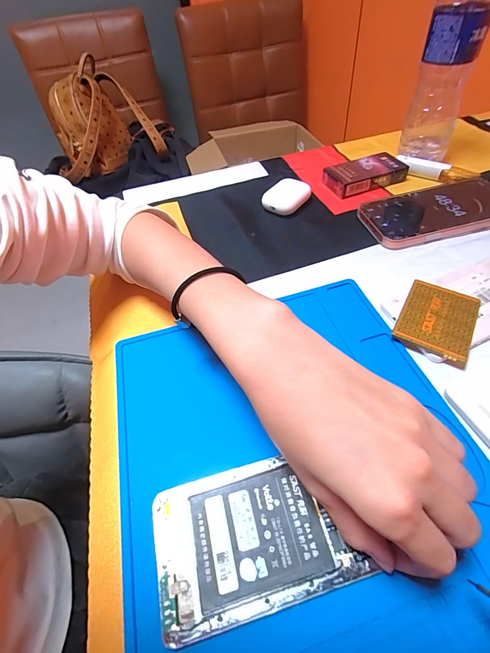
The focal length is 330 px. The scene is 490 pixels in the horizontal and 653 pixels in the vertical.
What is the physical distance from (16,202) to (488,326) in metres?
0.368

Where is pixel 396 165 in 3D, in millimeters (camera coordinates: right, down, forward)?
(200, -213, 421)

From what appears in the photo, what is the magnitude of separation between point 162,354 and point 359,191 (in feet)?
1.047

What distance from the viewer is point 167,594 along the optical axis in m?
0.186

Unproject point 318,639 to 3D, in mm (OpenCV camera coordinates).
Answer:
(37, 154, 174)

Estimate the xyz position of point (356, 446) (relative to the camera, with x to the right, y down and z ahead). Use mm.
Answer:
(48, 51, 145)

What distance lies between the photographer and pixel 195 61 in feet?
3.246

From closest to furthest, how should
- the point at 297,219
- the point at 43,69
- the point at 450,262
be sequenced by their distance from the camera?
the point at 450,262 → the point at 297,219 → the point at 43,69

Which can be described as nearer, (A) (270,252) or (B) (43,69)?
(A) (270,252)

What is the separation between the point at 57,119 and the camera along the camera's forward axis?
3.105ft

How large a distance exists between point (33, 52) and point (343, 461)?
1.433 meters

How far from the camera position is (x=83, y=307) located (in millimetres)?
1424

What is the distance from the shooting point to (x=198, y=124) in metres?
1.137

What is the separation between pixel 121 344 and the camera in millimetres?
296

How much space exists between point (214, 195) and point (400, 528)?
1.387 feet

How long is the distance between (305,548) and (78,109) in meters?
1.139

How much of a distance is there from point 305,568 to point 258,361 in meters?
0.118

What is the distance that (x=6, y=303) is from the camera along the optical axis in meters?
1.405

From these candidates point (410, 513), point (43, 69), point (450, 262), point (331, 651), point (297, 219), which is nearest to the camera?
point (410, 513)

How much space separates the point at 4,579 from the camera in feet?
0.911

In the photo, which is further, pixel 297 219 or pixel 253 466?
pixel 297 219

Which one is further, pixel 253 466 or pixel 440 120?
pixel 440 120

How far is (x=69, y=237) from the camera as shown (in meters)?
0.256
